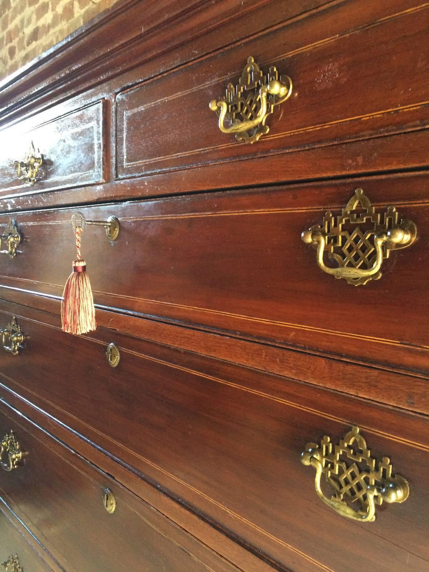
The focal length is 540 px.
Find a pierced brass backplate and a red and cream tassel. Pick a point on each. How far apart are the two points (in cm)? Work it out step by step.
Pierced brass backplate: pixel (359, 239), depth ≈ 43.4 cm
Red and cream tassel: pixel (78, 297), depth ≈ 62.9 cm
Gap in the image plane ≈ 27.8 cm
Depth gap = 62.9 - 43.4 = 19.5 cm
Straight-line distance = sqrt(gap in the image plane^2 + depth gap^2) = sqrt(27.8^2 + 19.5^2) = 34.0 cm
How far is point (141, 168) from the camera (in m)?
0.61
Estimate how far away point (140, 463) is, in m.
0.65
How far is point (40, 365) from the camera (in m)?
0.81
